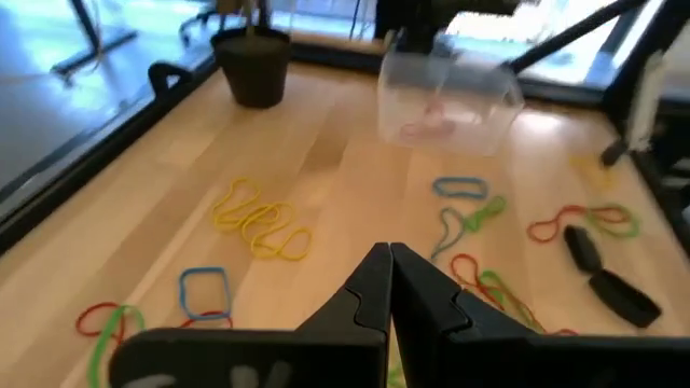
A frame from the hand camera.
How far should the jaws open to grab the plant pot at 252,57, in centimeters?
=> It's about 10 cm across.
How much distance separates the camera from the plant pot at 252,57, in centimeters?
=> Roughly 49 cm.
